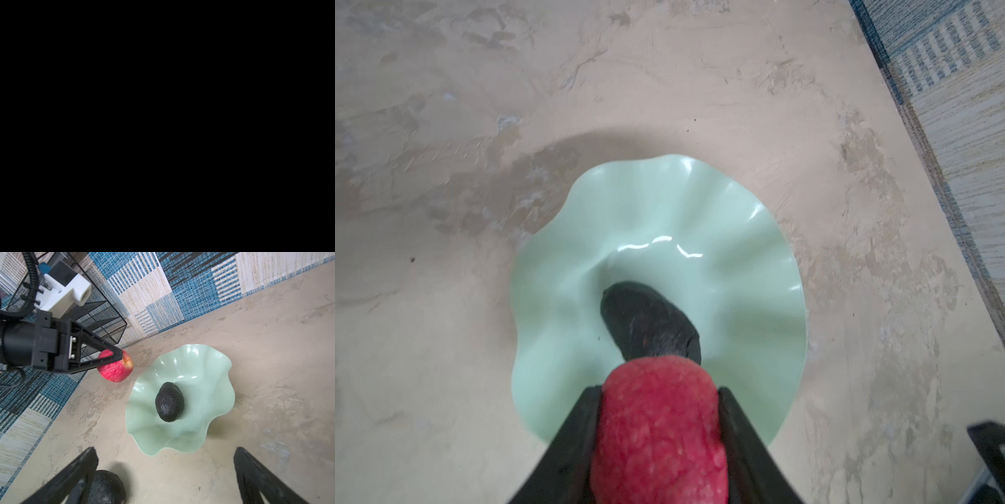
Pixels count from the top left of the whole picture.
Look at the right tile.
### What is the separation between the fingertips and the red fruit at (656, 432), in inches?
Approximately 0.7 inches.

